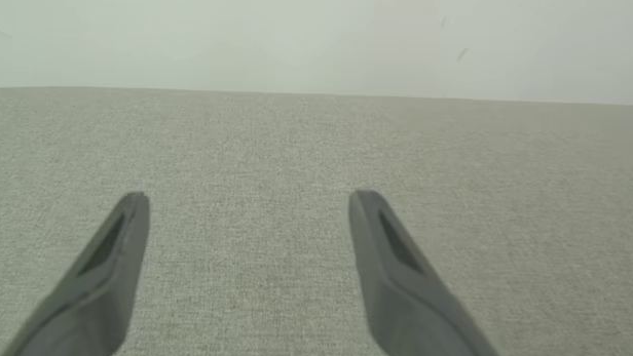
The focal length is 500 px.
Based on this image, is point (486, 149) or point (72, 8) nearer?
point (486, 149)

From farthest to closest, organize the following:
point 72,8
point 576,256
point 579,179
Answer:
point 72,8
point 579,179
point 576,256

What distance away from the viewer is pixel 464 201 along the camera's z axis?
32.1 centimetres

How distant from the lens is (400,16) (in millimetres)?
646

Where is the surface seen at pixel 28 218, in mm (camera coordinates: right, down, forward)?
(-166, 23, 265)

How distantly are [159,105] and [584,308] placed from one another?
1.106 ft

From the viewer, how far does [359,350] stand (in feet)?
0.718

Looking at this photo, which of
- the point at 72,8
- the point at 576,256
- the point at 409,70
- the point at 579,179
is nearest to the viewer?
the point at 576,256

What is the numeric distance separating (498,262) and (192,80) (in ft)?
1.576

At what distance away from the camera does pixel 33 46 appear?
0.596 m

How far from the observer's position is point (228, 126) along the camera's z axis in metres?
0.388

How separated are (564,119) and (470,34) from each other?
0.762 ft

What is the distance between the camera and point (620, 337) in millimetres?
245

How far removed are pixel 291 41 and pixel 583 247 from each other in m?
0.447

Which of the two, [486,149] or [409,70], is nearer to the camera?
[486,149]

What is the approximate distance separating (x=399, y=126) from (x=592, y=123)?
0.600 feet

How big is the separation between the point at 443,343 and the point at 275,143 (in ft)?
0.990

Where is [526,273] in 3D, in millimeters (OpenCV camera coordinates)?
(108, 50, 273)

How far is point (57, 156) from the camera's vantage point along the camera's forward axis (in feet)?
1.072

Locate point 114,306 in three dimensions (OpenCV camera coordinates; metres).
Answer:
(-0.034, 0.022, 0.081)

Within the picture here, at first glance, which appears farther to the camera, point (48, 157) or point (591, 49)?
point (591, 49)

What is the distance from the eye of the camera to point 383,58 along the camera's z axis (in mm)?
669

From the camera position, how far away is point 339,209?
298 mm
